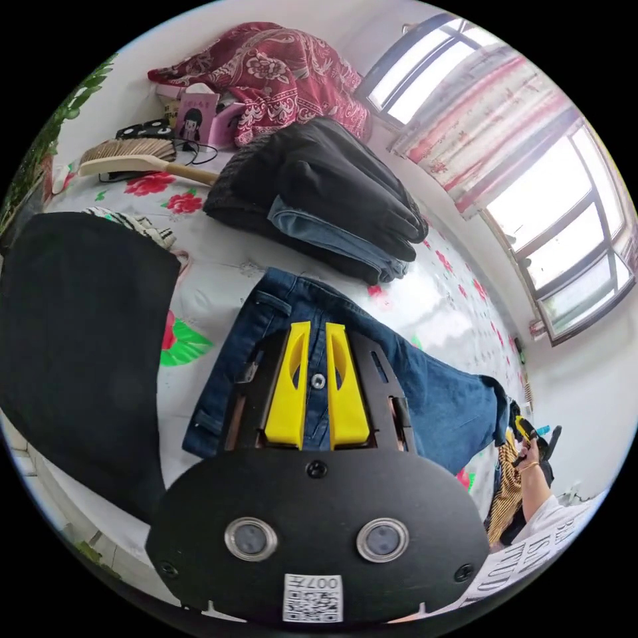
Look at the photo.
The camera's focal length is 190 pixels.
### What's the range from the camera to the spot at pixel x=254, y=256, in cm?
I'd say 28.6 cm.

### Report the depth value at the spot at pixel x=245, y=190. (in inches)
The camera is 8.7 in from the spot at pixel x=245, y=190.

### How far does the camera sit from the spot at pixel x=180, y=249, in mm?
Approximately 222 mm.

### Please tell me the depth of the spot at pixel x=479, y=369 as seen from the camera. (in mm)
Somewhere near 529 mm.

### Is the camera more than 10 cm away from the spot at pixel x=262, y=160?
yes

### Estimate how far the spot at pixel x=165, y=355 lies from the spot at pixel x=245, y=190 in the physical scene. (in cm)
That's roughly 24.9 cm.

